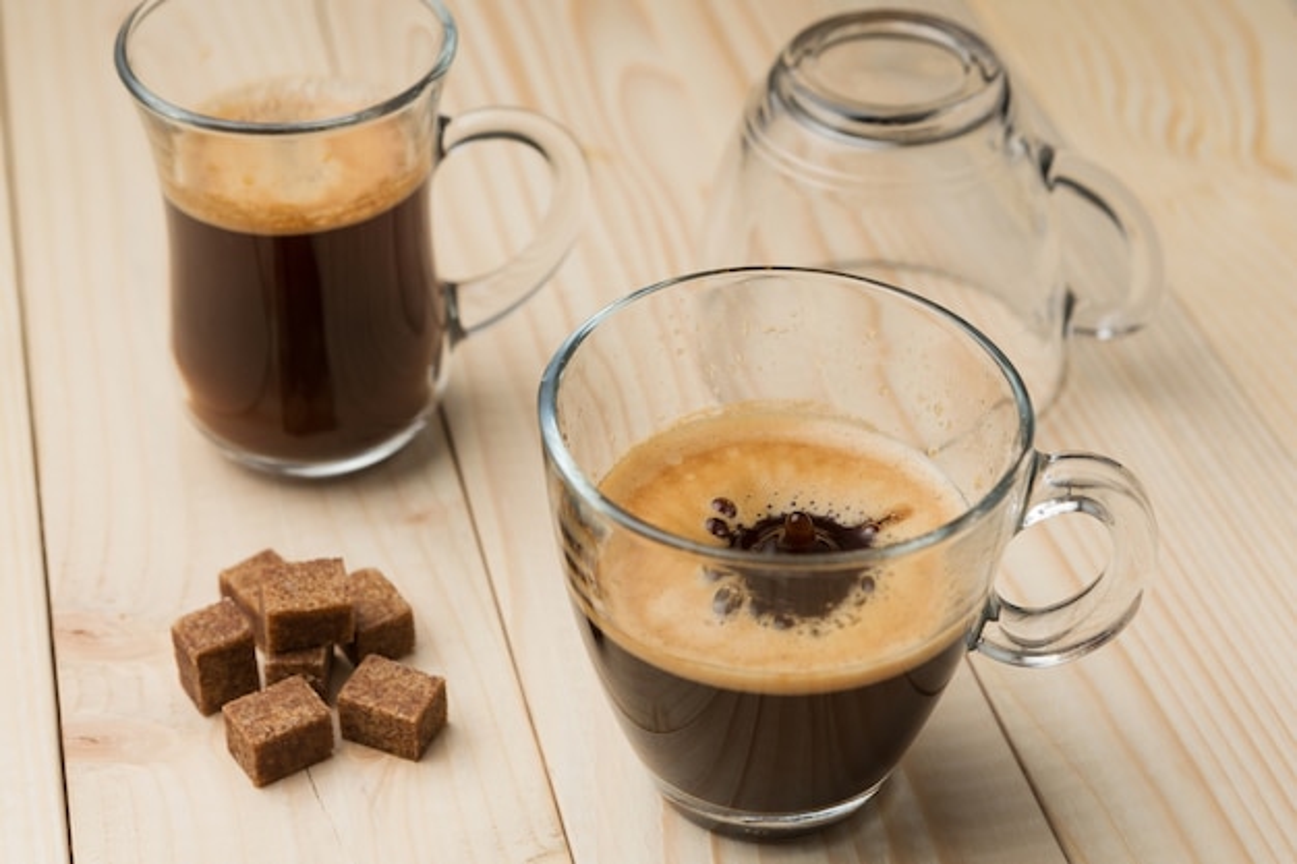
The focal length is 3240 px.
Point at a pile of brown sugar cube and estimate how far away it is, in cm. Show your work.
Position in the image: (305, 664)
Edge pixels: (173, 628), (444, 701)
Size in pixels = √((444 − 173)² + (701 − 628)²) = 281 px
Real size ≈ 5.3 cm
Depth = focal length × real size ÷ size in pixels = 3240 × 5.3 ÷ 281 = 61.1 cm
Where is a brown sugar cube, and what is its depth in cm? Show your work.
Position in the image: (278, 730)
Edge pixels: (231, 749), (328, 711)
Size in pixels = √((328 − 231)² + (749 − 711)²) = 104 px
Real size ≈ 1.9 cm
Depth = focal length × real size ÷ size in pixels = 3240 × 1.9 ÷ 104 = 59.2 cm
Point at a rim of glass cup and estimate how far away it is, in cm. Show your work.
Position in the image: (746, 556)
Edge pixels: (539, 415), (1032, 448)
Size in pixels = √((1032 − 539)² + (448 − 415)²) = 494 px
Real size ≈ 8.4 cm
Depth = focal length × real size ÷ size in pixels = 3240 × 8.4 ÷ 494 = 55.1 cm
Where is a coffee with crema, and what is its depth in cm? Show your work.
Position in the image: (775, 612)
Edge pixels: (767, 811), (784, 405)
Size in pixels = √((784 − 767)² + (811 − 405)²) = 406 px
Real size ≈ 7.0 cm
Depth = focal length × real size ÷ size in pixels = 3240 × 7.0 ÷ 406 = 55.9 cm
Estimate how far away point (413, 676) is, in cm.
61.1
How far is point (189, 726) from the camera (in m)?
0.61
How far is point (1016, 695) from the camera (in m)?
0.62
